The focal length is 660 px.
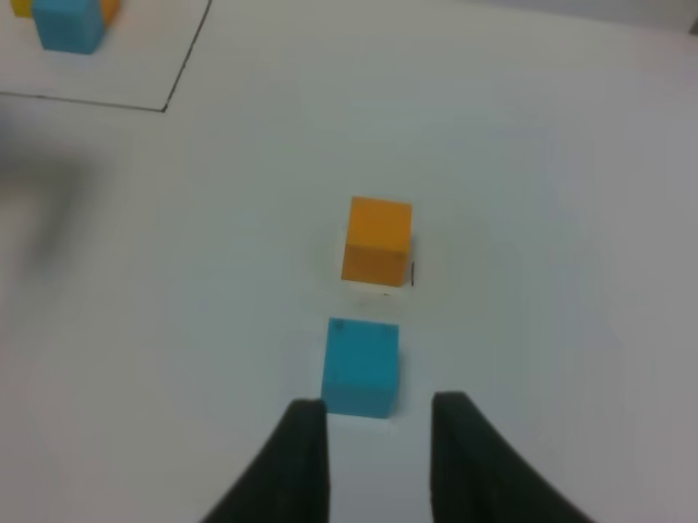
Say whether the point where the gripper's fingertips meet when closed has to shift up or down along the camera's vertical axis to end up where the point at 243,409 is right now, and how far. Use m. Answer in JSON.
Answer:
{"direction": "down", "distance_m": 0.053}

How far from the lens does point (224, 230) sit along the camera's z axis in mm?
456

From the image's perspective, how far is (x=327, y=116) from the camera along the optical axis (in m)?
0.54

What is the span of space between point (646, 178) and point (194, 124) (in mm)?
360

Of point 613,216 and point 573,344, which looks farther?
point 613,216

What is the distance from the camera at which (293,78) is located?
569 mm

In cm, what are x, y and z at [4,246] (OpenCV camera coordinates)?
(-22.2, -1.0, 42.9)

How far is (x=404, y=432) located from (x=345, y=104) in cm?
29.2

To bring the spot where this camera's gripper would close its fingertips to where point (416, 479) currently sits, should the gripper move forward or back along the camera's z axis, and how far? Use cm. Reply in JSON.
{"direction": "forward", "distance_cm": 24.2}

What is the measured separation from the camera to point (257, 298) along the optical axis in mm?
425

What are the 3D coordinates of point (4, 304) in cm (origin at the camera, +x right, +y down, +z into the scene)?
(-20.8, 2.5, 40.3)

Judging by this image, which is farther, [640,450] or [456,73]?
[456,73]

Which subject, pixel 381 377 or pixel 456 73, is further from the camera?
pixel 456 73

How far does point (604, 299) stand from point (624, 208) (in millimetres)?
95

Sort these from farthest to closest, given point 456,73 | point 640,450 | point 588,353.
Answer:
point 456,73
point 588,353
point 640,450

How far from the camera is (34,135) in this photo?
495 millimetres

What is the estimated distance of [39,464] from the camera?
34.6cm

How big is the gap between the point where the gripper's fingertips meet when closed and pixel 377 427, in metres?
0.27

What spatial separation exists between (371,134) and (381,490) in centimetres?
28.8

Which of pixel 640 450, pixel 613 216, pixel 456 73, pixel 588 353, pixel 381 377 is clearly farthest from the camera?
pixel 456 73

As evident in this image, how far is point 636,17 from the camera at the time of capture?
0.68 metres

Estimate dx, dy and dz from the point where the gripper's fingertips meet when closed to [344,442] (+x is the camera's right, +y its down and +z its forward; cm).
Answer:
(-0.7, 7.1, 25.0)

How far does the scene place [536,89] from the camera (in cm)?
59.6

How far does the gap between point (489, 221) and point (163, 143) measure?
251 mm

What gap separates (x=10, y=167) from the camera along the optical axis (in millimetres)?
473

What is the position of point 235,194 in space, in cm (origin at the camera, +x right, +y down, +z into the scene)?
(-8.4, -4.9, 47.8)

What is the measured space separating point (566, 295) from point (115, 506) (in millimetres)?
405
